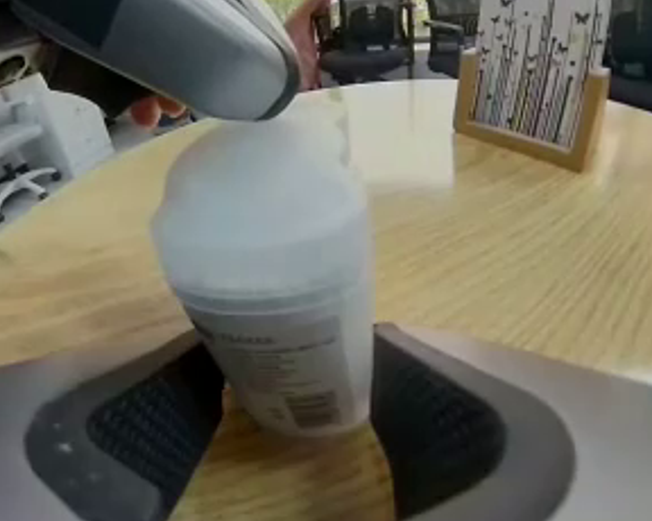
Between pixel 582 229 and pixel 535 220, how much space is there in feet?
0.09

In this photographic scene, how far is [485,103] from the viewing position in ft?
0.75

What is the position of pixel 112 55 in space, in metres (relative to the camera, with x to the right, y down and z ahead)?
(-0.061, -0.055, 0.073)

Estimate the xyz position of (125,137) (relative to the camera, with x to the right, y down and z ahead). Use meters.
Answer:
(-1.689, -0.960, 2.439)

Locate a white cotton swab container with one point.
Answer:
(286, 313)

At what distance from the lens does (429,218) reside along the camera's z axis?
0.620 feet

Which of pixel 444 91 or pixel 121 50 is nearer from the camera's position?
pixel 121 50

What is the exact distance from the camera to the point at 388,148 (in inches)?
9.88

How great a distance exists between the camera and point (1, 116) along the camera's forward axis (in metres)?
1.45

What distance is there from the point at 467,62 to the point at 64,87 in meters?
0.26

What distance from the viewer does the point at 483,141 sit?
0.24 metres

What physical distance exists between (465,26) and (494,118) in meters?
1.78

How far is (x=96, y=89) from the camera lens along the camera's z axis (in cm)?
10.6

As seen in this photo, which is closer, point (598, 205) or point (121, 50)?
point (121, 50)

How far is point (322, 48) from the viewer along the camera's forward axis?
1881mm

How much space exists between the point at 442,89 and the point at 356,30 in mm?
2133

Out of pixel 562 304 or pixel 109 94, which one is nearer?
pixel 109 94

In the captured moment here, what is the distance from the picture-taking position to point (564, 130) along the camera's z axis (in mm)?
195
